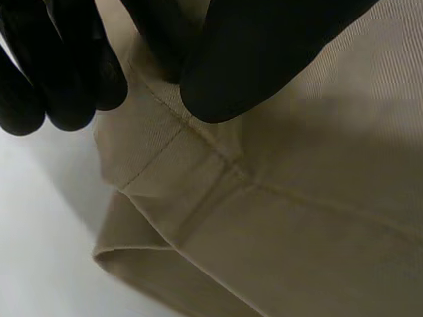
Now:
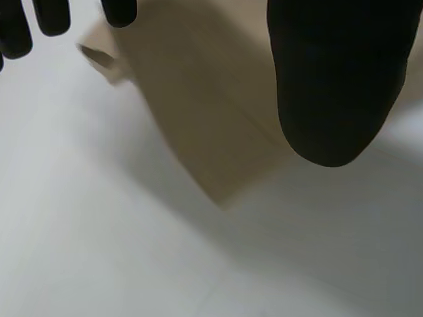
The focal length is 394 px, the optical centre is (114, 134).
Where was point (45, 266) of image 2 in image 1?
out of view
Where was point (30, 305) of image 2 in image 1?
out of view
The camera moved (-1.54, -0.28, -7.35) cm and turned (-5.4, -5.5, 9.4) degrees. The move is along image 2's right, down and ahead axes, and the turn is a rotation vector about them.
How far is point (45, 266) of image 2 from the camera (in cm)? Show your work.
Same point in image 1: out of view, so can't triangulate
Estimated depth ~ 27.9 cm
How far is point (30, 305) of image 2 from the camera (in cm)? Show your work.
Same point in image 1: out of view, so can't triangulate
Estimated depth ~ 27.2 cm
